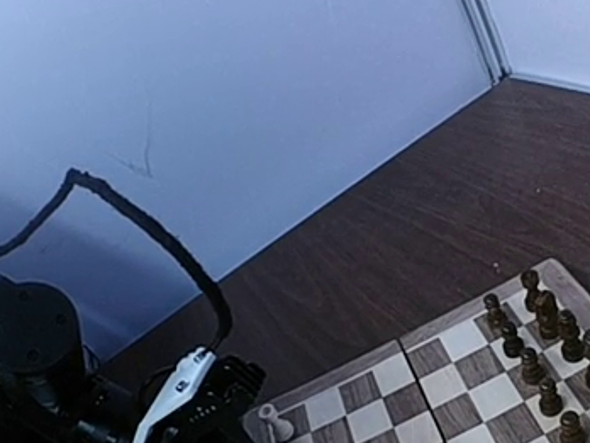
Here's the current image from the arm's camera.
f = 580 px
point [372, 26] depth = 751 mm
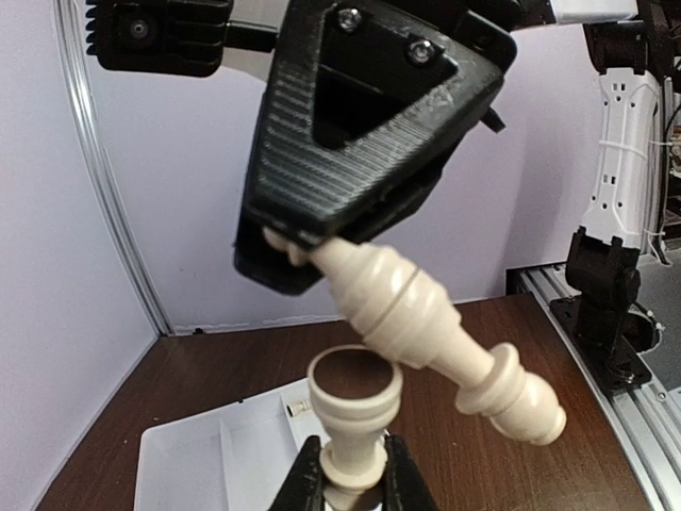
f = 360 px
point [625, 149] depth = 283 mm
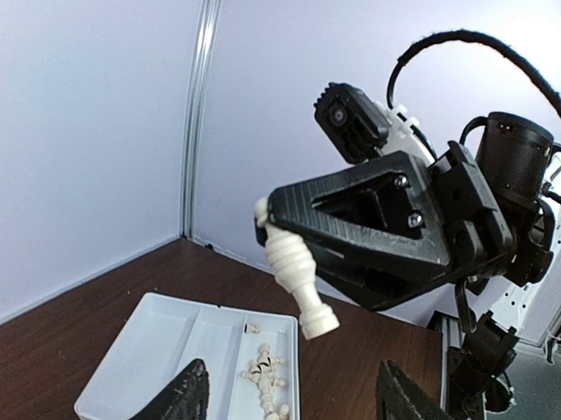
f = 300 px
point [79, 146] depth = 497 mm
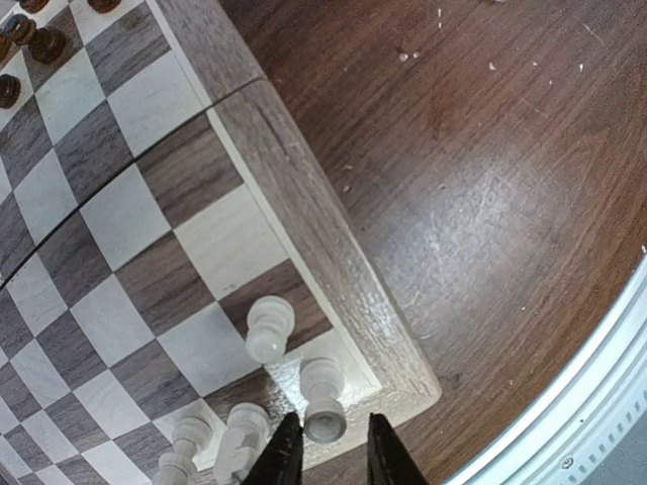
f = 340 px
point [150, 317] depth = 113 mm
